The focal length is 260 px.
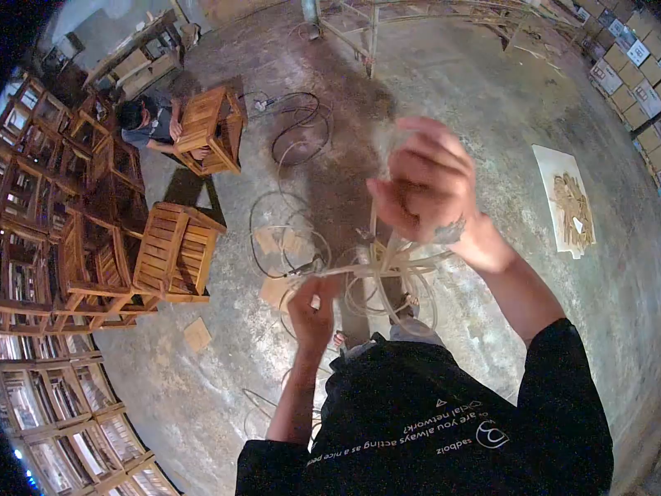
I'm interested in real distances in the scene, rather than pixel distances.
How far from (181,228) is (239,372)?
91.0 cm

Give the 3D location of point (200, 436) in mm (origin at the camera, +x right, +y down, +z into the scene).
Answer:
(-927, 1253, 1206)

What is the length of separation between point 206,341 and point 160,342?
1.294 ft

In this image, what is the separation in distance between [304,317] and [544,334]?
34.4 cm

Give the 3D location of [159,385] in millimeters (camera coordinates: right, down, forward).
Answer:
(-1238, 933, 1299)

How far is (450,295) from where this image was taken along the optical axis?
137.3 cm

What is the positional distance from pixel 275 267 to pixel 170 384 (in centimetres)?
115.4

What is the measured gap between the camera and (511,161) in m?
1.522

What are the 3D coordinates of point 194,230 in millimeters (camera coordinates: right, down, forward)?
(-876, -117, 1471)

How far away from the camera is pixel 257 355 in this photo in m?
1.391

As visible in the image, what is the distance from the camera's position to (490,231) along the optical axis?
23.0cm

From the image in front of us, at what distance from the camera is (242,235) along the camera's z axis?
1551 millimetres

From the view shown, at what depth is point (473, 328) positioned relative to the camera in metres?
1.291

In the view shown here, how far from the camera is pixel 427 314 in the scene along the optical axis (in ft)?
4.468

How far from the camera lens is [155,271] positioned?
1104 millimetres

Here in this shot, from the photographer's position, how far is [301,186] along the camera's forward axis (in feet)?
5.191
